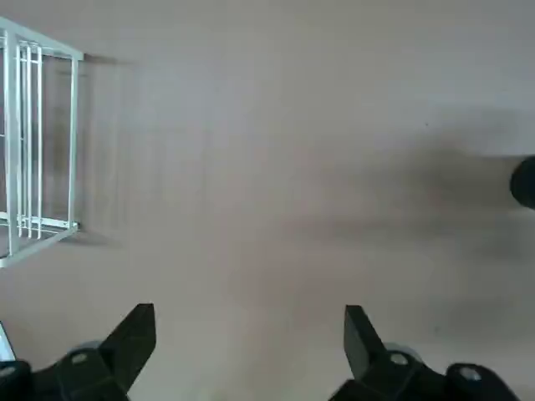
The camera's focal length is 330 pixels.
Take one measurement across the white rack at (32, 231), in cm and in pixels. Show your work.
True size ≈ 31.5 cm
Edges: (41, 34), (41, 249)
Apparent size = 249 - 34 = 215 px
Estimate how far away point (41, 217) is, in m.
0.583
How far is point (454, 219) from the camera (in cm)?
58.7
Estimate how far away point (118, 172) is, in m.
0.581
